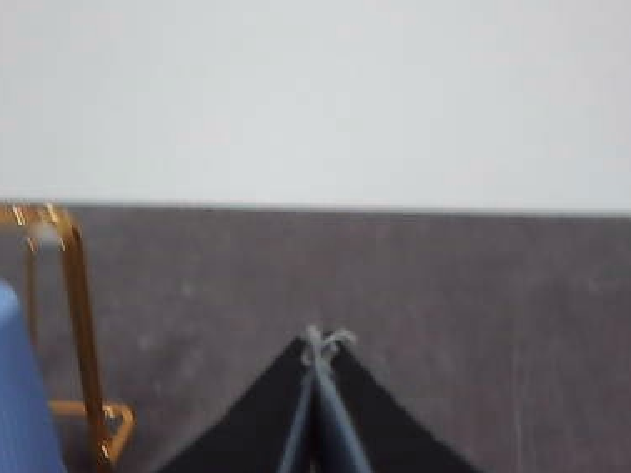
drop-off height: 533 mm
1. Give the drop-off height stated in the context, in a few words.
533 mm
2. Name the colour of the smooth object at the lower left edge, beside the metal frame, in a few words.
Blue.
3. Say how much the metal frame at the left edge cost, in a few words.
Can't tell from the photo.
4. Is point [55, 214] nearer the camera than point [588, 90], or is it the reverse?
point [55, 214]
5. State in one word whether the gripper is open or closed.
Closed
